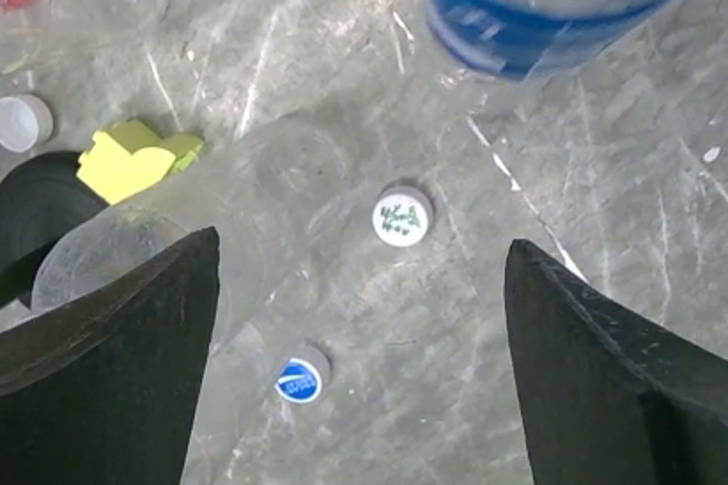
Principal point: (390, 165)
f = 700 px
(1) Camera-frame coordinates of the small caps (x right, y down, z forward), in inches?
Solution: 0.2, 1.1, 14.0
